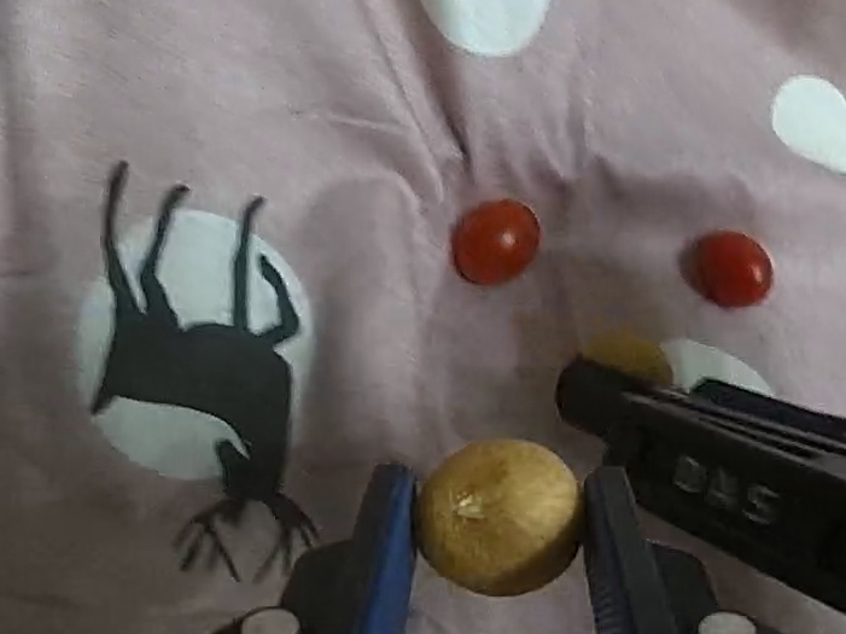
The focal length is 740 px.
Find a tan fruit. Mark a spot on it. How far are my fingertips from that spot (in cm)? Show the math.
Where the fingertips would meet: pixel (504, 498), depth ≈ 13.1 cm
Tan fruit: pixel (497, 515), depth ≈ 10.8 cm
Forward = object depth − fingertip depth = 10.8 − 13.1 = -2.3 cm
Right of the fingertips ≈ -0.1 cm
Down from the fingertips ≈ -0.4 cm
Straight-line distance = √(forward² + right² + down²) = √((-2.3)² + (-0.1)² + (-0.4)²) = 2.3 cm
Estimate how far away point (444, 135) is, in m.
0.229
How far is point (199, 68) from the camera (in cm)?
18.2
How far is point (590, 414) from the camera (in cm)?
18.8
